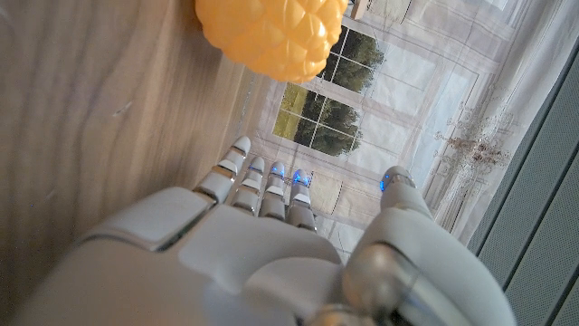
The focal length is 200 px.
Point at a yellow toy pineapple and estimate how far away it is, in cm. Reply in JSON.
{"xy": [276, 35], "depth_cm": 12.7}
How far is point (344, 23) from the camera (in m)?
0.590
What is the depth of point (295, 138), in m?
0.639
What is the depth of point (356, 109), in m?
0.631
